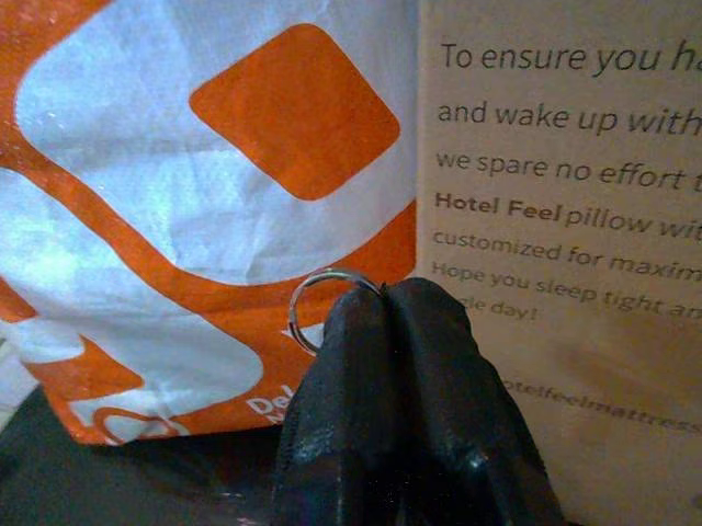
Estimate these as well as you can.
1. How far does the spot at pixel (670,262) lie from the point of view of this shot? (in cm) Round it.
The camera is 12 centimetres from the spot at pixel (670,262).
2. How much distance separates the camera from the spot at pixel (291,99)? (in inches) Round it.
7 inches.
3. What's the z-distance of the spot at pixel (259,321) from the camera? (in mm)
I'd estimate 242 millimetres.
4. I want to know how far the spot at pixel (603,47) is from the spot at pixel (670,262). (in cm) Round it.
Straight line: 6 centimetres.
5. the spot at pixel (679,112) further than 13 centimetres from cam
nope
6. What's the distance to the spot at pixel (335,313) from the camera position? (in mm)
The camera is 87 millimetres from the spot at pixel (335,313).
